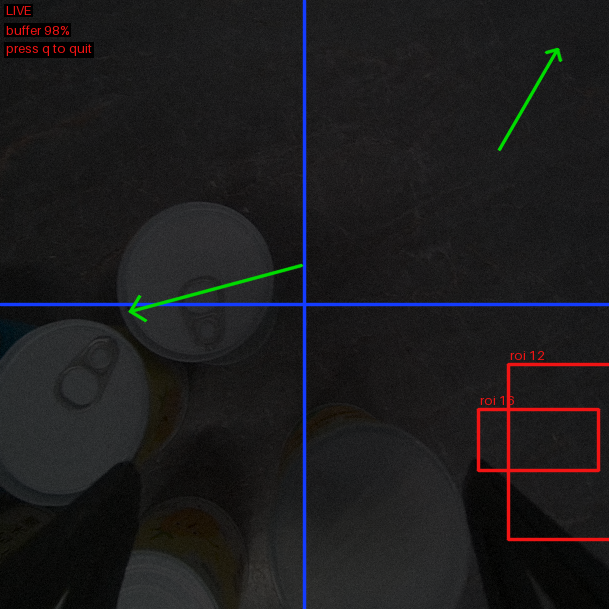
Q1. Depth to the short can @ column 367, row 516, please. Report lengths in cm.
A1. 12.1 cm

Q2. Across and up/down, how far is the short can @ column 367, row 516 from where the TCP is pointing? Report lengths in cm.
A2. Right: 2.4 cm, down: 3.4 cm

